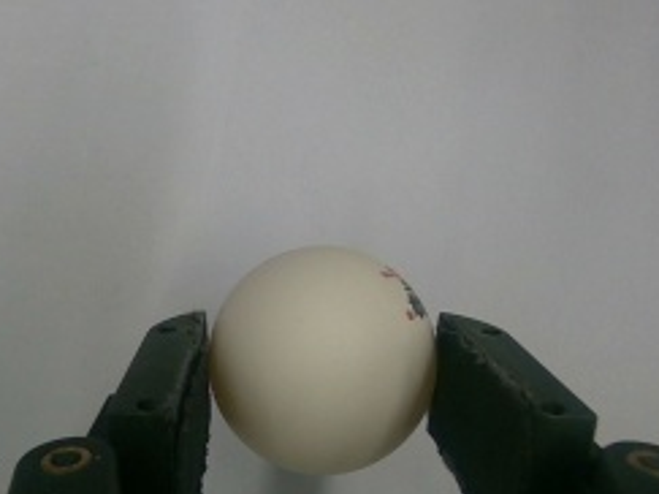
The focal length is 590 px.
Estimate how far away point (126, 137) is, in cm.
17.1
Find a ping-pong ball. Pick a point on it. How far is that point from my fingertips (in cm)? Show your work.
Where the fingertips would meet: pixel (321, 362), depth ≈ 11.4 cm
Ping-pong ball: pixel (321, 356), depth ≈ 7.9 cm
Ahead = object depth - fingertip depth = 7.9 - 11.4 = -3.5 cm
Right of the fingertips ≈ -0.3 cm
Down from the fingertips ≈ -0.3 cm
Total distance = √(ahead² + right² + down²) = √((-3.5)² + (-0.3)² + (-0.3)²) = 3.5 cm
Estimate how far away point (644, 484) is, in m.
0.062
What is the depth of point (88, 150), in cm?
17.0
